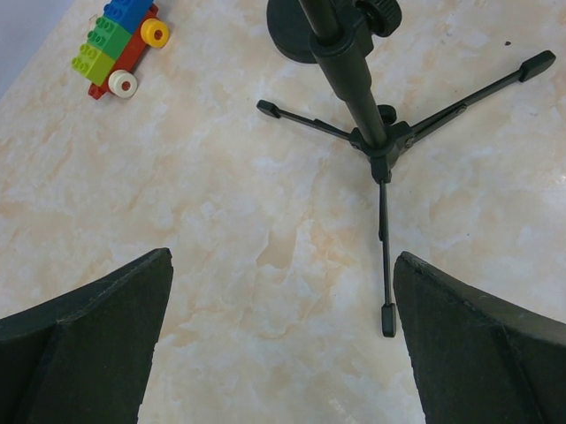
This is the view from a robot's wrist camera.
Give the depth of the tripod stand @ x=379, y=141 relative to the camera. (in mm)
237

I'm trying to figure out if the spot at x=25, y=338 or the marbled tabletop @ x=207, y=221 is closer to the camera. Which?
spot at x=25, y=338

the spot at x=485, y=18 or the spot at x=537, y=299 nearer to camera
spot at x=537, y=299

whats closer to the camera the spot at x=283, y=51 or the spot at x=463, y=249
spot at x=463, y=249

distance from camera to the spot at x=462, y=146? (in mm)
270

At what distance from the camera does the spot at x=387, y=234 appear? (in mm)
263

